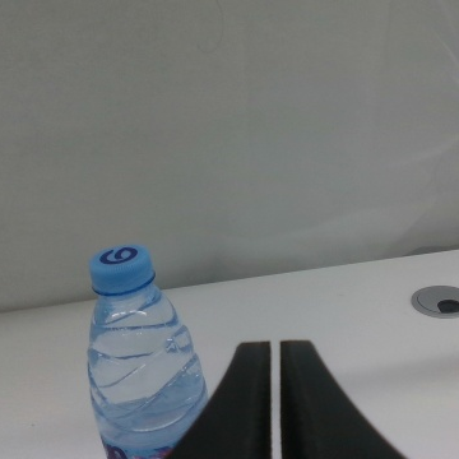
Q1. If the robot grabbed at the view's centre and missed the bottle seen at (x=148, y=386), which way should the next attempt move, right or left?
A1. Left.

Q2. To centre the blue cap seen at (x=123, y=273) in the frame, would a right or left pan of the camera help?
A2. Left.

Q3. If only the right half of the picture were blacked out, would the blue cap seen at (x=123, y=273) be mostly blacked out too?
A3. No.

